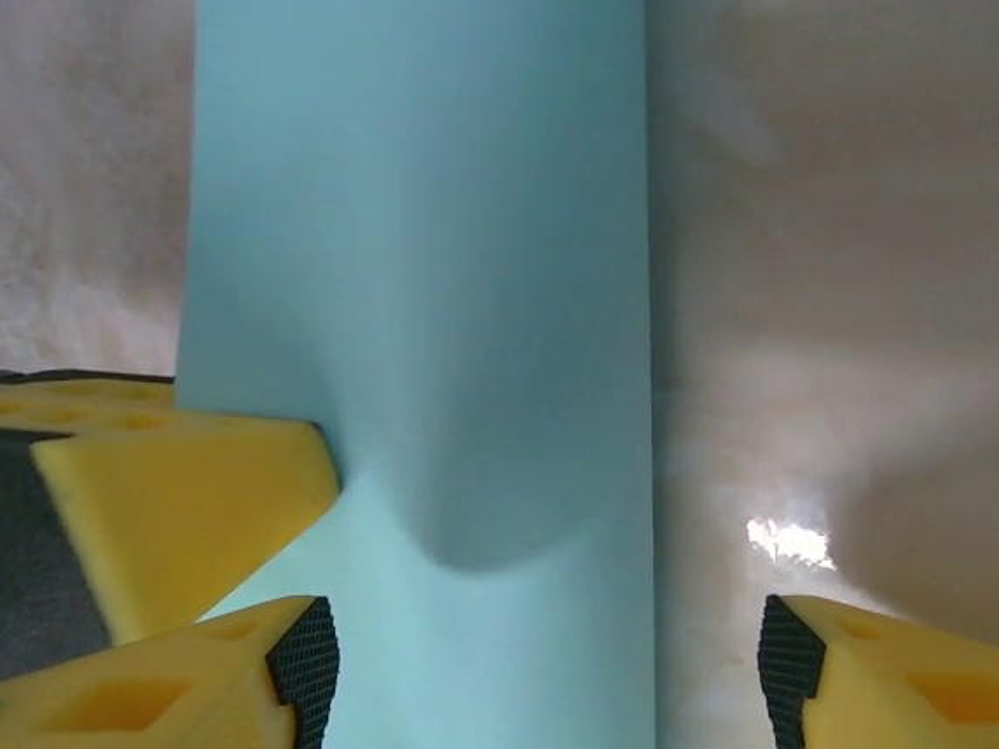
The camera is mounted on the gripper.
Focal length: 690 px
pixel of the strip = column 442, row 292
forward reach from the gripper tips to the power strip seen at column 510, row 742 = power strip not found
